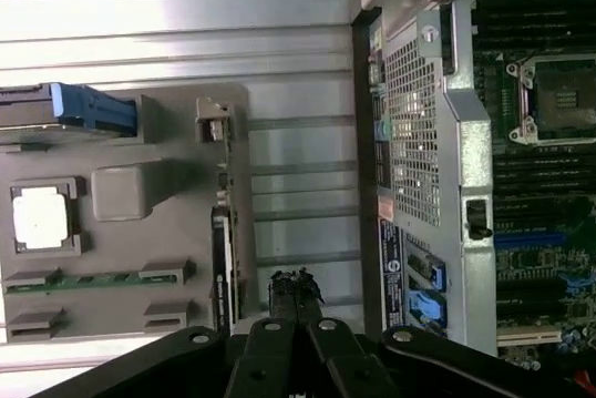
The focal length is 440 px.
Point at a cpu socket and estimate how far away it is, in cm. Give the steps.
Pixel: (566, 91)
Edge pixels: (563, 56), (567, 144)
Span in the image = √((567 − 563)² + (144 − 56)²) = 88 px
Actual span ≈ 7.4 cm
Depth = focal length × actual span / span in the image = 440 × 7.4 / 88 = 37.0 cm
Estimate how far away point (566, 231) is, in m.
0.369
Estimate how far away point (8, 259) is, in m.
0.367
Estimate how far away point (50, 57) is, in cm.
37.1
